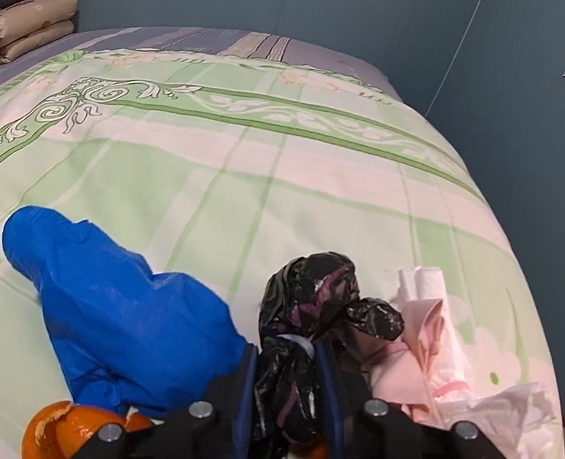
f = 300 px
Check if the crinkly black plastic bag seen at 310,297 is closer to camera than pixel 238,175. Yes
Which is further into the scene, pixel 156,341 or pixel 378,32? pixel 378,32
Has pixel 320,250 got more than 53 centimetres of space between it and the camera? No
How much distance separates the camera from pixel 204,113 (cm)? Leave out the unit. 33.4
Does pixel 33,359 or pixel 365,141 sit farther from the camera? pixel 365,141
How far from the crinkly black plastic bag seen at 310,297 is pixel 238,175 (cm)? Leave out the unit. 17.2
